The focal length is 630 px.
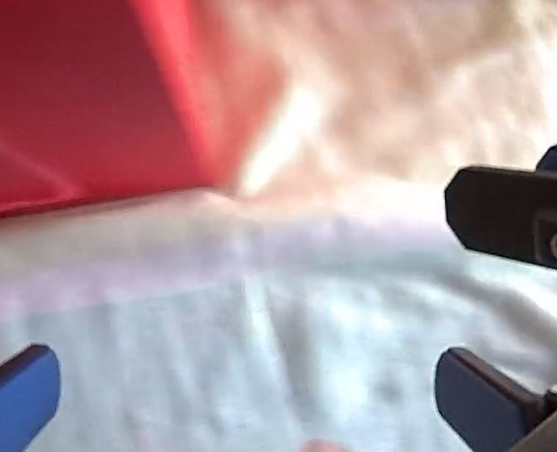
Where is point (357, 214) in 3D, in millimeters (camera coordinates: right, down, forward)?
(32, -5, 261)

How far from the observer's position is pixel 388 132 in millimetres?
268

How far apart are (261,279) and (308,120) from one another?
2.78 inches

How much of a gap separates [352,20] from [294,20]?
26 mm

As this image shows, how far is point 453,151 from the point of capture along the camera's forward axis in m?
0.27

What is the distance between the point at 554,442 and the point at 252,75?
0.731 ft

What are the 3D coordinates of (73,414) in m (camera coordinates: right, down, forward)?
(-0.082, 0.076, 0.241)

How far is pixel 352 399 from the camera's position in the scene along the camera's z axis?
24.3cm

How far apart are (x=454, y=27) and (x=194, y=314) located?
173 millimetres

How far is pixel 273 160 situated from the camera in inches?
10.52

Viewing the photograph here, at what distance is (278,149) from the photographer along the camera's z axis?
26.8cm

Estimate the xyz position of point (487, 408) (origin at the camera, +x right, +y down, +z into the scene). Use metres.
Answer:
(0.040, 0.035, 0.116)

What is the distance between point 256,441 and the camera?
239 millimetres

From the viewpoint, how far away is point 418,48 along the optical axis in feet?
0.91

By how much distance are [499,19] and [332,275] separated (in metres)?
0.14

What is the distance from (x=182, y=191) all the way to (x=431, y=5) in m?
0.14

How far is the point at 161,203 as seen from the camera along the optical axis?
0.26 m

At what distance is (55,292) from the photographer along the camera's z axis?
0.25 metres
